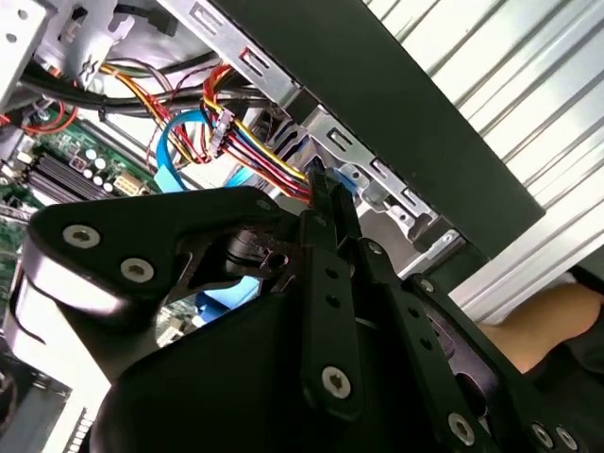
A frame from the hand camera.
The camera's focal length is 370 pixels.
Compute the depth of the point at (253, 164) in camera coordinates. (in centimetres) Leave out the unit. 15.8
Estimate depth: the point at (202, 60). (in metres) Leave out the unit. 0.283
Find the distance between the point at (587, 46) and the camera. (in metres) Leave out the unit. 0.312
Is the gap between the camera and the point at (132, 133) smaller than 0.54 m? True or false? true
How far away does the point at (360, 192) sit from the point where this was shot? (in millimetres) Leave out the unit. 186
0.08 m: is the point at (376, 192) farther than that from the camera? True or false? true
